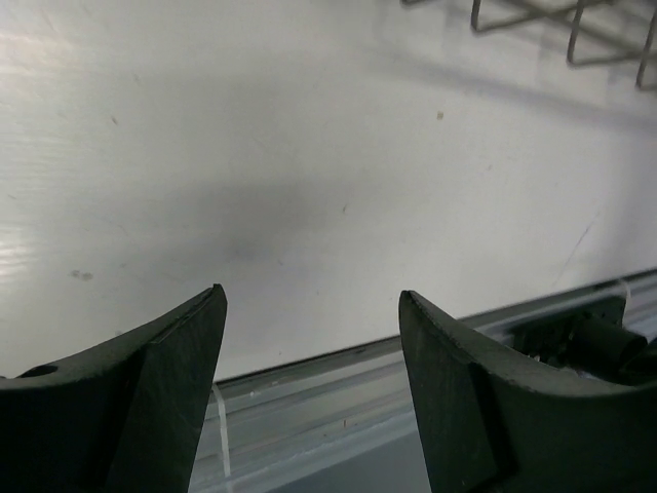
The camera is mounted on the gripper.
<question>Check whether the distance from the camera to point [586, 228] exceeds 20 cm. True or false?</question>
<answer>True</answer>
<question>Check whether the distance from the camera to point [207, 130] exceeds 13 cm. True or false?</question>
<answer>True</answer>
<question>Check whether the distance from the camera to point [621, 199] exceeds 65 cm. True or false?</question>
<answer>False</answer>
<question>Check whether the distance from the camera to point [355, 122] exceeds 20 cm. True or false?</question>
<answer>True</answer>
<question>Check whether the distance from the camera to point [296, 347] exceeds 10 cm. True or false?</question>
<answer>True</answer>
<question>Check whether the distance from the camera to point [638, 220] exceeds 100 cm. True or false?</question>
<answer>False</answer>
